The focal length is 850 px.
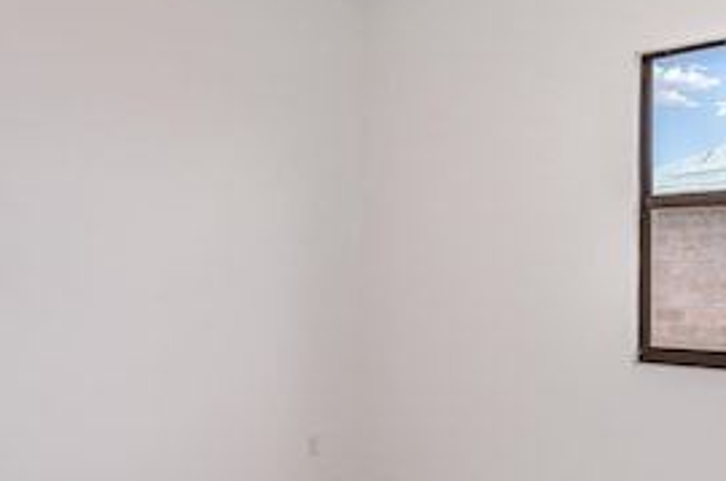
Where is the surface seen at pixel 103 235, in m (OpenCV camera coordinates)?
(-1.09, -0.02, 3.53)

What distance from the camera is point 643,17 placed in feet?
12.3

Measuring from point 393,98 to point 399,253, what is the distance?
2.82 ft

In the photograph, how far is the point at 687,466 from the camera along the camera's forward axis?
354 centimetres

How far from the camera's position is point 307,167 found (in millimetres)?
4506

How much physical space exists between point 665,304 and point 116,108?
249cm

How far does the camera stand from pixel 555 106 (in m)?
4.02

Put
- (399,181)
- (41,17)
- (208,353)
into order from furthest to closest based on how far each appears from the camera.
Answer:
(399,181), (208,353), (41,17)

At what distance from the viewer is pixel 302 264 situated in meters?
4.45

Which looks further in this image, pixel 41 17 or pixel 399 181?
pixel 399 181

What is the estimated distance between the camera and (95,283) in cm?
349

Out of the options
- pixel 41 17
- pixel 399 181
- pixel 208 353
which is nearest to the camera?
pixel 41 17

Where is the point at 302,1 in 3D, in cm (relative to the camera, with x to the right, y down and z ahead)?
(-32, -125, 450)

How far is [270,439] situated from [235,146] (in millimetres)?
1468

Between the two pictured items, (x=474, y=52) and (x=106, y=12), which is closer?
(x=106, y=12)

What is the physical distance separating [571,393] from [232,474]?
1.64m

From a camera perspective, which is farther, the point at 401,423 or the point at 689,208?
the point at 401,423

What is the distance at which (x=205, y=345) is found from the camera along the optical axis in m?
3.93

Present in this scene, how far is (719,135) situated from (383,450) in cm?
234

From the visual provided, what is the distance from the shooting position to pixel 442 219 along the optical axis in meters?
4.44

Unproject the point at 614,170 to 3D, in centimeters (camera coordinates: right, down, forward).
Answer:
(111, -31, 382)

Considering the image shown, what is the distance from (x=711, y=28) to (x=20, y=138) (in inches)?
111

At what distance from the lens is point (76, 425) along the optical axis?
3.40 meters
